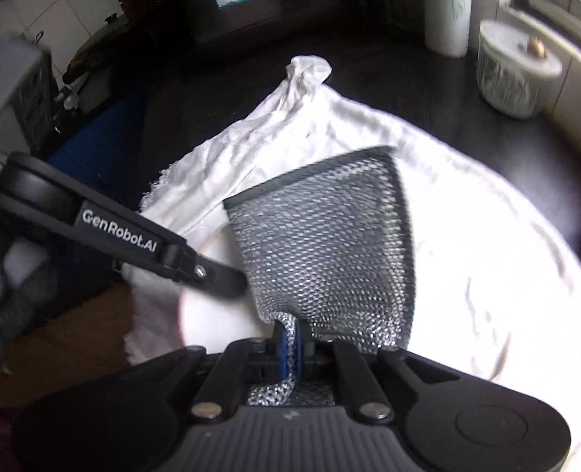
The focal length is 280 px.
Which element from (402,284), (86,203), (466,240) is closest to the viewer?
(86,203)

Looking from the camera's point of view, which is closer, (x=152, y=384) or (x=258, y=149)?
(x=152, y=384)

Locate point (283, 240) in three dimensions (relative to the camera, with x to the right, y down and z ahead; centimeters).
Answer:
(-0.3, 0.2, 13.6)

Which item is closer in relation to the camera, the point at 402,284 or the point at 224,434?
the point at 224,434

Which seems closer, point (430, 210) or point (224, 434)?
point (224, 434)

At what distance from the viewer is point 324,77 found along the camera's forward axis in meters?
0.327

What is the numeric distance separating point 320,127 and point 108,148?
71.7cm

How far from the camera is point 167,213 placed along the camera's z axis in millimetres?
268

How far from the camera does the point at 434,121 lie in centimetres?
25.7

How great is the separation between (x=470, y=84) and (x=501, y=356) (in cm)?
32.2

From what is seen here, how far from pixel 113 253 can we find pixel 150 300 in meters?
0.165

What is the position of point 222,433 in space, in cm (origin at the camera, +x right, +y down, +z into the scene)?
(-1.3, 3.7, 4.4)

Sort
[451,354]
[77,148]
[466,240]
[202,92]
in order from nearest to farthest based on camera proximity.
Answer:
[451,354] → [466,240] → [202,92] → [77,148]

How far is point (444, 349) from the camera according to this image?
15.8 centimetres

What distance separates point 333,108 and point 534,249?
24.1 centimetres

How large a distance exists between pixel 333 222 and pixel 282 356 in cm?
5.9

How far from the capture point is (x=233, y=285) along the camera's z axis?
16.0cm

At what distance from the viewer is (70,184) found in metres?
0.071

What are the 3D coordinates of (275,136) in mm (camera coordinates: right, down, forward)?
(-15, -99, 274)

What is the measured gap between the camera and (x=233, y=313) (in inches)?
6.45

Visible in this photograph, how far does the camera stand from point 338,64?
34.1cm

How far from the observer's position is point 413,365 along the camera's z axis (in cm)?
7.4

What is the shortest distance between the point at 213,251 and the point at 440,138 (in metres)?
0.235
